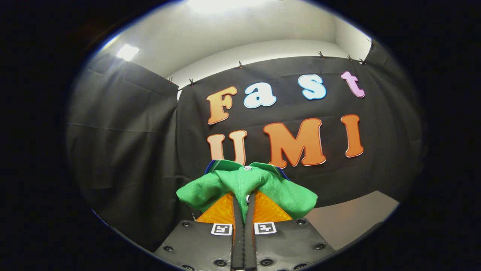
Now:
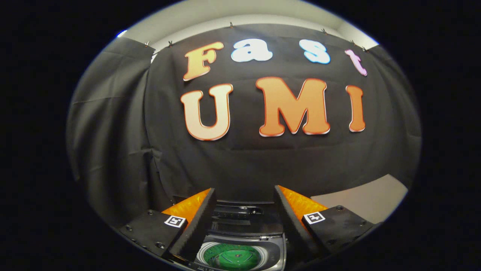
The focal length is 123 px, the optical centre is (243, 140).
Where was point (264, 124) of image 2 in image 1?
[270, 160]
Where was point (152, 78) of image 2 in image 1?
[181, 116]
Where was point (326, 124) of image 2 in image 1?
[322, 156]
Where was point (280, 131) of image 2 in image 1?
[283, 165]
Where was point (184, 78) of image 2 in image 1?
[208, 122]
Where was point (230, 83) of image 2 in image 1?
[245, 129]
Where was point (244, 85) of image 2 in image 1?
[255, 130]
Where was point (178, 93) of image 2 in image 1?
[204, 133]
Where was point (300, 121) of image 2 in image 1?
[299, 156]
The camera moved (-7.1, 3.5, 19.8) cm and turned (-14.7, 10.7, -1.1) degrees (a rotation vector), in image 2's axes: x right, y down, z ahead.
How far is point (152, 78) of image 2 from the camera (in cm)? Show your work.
Match in image 1: (181, 116)
Lens distortion: too large to triangulate
Estimated depth ~ 59.9 cm
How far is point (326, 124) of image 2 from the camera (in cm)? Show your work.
Match in image 1: (322, 156)
Lens distortion: too large to triangulate
Estimated depth ~ 51.2 cm
